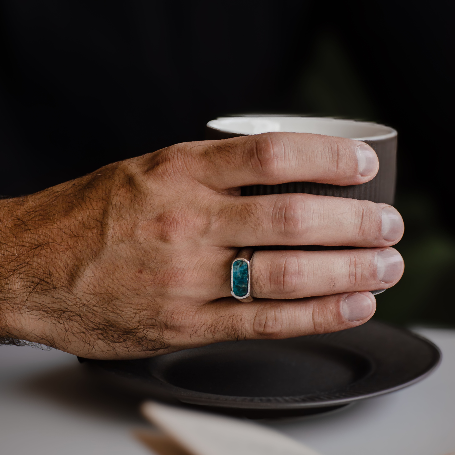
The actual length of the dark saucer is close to 15.0 cm.
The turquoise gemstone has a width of 0.6 cm.
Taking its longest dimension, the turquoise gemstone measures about 1.5 cm.
